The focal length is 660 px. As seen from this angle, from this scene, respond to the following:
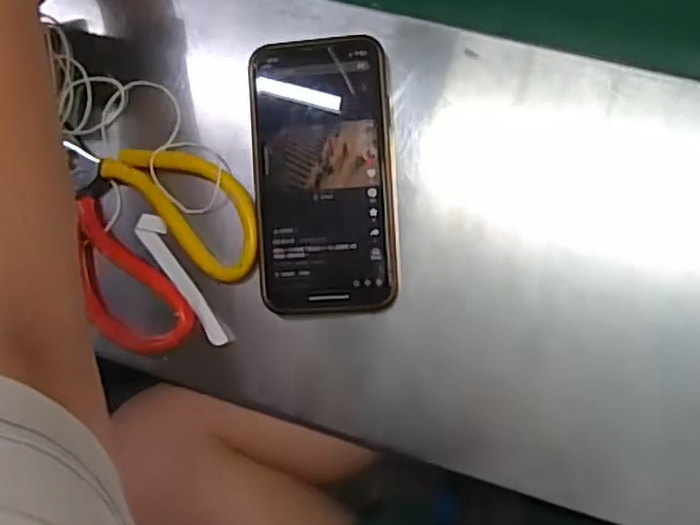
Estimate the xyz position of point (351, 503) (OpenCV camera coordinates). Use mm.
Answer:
(1, 172, 469)

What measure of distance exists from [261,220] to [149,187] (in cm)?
7.3

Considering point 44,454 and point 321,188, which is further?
point 321,188

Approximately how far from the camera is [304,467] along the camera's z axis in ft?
1.515

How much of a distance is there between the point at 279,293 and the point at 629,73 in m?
0.228

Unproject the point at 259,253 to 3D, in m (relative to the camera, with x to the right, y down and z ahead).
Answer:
(-0.052, -0.005, 0.378)

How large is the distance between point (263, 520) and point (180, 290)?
170 millimetres

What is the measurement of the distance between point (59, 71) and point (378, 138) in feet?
0.670

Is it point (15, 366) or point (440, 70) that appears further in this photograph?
point (440, 70)

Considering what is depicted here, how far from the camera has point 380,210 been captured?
0.365m

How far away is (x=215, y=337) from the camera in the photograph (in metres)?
0.386

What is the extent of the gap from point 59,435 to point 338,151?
21.4cm

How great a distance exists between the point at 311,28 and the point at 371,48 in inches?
1.71

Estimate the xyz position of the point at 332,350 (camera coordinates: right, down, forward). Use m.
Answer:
(-0.013, 0.064, 0.478)

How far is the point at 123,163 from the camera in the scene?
15.38 inches

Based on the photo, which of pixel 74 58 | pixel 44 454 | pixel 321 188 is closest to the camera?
pixel 44 454

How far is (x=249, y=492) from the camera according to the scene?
0.443 m

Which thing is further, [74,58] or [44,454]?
[74,58]

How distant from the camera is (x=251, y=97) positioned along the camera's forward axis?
1.232 feet

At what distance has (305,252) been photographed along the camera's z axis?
37.2cm

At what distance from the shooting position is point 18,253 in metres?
0.249

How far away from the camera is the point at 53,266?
0.259 metres

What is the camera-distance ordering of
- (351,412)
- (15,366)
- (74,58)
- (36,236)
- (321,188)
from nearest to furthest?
(15,366)
(36,236)
(321,188)
(74,58)
(351,412)
